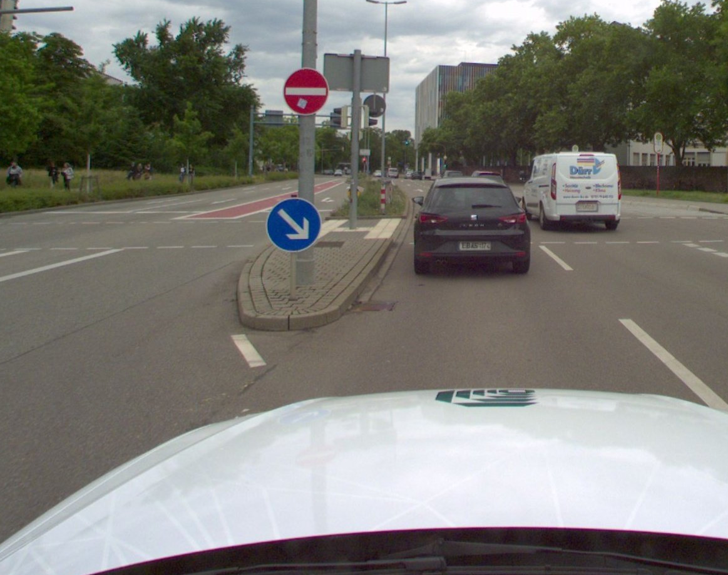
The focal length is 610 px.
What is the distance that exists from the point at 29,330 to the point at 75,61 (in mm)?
49655

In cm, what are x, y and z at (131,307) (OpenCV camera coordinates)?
(-267, 15, 811)

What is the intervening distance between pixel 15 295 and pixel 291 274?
355 cm

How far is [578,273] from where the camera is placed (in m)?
8.89

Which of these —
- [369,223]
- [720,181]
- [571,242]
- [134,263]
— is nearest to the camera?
[134,263]

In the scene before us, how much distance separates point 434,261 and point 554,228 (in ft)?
27.9

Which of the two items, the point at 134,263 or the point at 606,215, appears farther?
the point at 606,215

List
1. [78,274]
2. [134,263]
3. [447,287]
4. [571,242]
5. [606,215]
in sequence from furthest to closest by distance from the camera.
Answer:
[606,215]
[571,242]
[134,263]
[78,274]
[447,287]

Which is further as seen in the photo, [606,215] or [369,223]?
[369,223]

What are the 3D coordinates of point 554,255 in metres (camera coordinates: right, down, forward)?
(3.52, -0.54, 10.81)

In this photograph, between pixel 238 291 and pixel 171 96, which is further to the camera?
pixel 171 96

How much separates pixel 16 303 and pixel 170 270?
2.50 m

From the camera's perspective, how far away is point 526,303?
7.14 metres

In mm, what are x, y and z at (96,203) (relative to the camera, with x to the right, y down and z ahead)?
(-12012, -4084, 30769)

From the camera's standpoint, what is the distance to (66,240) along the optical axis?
53.8ft

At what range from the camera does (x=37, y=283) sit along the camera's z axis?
1022 cm

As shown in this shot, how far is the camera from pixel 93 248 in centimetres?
1463

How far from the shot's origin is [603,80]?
50.5 m

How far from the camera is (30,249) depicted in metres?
14.7

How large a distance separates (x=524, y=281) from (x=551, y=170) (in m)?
6.64

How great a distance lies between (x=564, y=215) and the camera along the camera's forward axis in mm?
13763

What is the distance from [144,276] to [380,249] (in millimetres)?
3850

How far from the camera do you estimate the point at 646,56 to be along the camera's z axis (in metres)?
46.8
